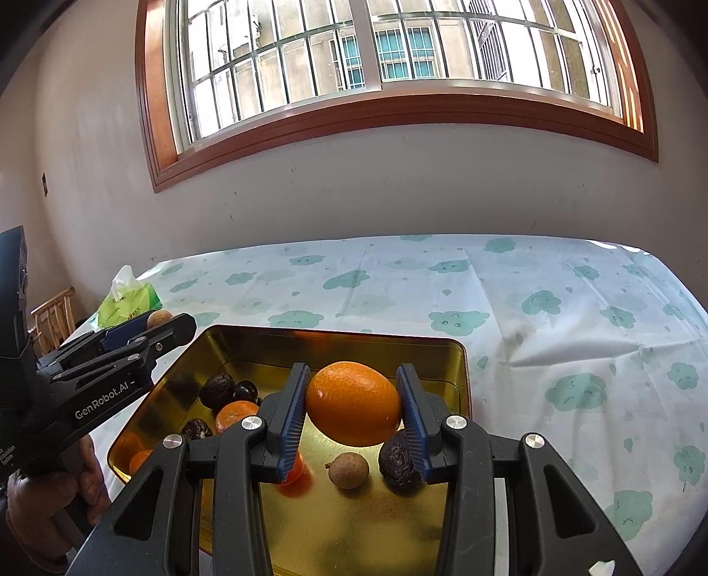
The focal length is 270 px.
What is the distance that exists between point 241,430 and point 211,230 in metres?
0.827

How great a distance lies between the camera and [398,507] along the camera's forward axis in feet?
0.436

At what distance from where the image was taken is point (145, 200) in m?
0.746

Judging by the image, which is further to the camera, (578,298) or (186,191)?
(186,191)

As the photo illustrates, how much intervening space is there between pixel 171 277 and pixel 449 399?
624 mm

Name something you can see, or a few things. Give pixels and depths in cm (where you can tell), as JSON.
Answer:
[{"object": "gold tray", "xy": [248, 350], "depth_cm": 25.2}, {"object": "small tan longan", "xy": [348, 469], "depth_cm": 14.3}, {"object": "wooden chair", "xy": [51, 324]}, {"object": "orange", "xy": [354, 402], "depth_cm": 9.5}, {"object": "dark fruit", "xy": [398, 461], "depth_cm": 14.1}]

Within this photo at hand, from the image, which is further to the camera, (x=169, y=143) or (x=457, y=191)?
(x=169, y=143)

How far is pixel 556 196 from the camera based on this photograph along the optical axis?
451 millimetres

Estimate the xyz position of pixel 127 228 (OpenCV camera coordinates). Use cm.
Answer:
(-97.1, -31.6, 84.6)

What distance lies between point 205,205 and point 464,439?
86.0cm

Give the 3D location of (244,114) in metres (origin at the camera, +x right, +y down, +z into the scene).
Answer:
(-0.375, -0.650, 0.727)

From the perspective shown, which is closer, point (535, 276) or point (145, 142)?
point (535, 276)

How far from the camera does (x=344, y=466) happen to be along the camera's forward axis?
144 millimetres

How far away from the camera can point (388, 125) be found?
1.576 feet

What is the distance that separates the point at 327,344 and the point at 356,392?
126mm

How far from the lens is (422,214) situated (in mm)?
572

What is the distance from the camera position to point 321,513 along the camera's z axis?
0.135 metres

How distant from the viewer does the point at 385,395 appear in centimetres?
9.8
